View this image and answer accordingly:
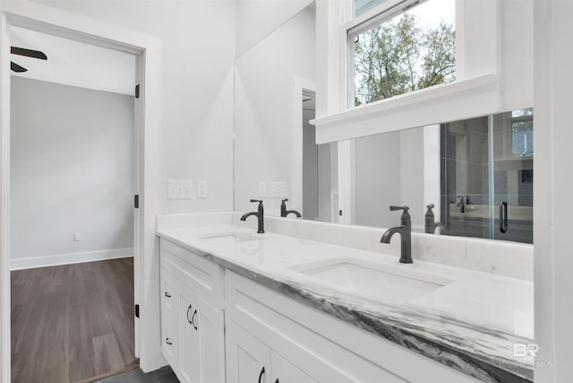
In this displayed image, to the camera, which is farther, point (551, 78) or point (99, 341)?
point (99, 341)

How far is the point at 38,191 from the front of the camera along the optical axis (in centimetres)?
423

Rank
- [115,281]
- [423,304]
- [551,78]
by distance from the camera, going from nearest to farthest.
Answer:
[551,78], [423,304], [115,281]

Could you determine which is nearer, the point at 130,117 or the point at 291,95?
the point at 291,95

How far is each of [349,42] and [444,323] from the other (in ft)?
4.38

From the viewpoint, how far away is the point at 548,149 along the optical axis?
0.30 m

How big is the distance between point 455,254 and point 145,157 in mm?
1741

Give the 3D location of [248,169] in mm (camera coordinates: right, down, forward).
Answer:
(-272, -154, 2191)

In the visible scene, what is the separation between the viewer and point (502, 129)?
91 centimetres

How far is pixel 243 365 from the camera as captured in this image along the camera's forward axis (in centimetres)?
104

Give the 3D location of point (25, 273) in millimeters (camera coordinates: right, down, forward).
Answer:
(-3389, 1058, 3975)

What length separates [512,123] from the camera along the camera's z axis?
0.90 metres

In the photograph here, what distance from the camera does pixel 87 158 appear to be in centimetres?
457

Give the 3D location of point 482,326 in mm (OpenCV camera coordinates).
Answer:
(340, 235, 532)

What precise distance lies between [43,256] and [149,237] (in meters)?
3.52

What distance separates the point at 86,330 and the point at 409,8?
2.99 metres

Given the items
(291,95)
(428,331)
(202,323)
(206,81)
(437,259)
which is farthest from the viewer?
(206,81)

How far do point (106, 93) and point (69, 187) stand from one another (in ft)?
4.95

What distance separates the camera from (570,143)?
284mm

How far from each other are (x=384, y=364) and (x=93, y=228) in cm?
510

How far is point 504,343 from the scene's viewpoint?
470 mm

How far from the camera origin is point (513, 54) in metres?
0.91

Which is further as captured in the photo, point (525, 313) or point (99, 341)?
point (99, 341)
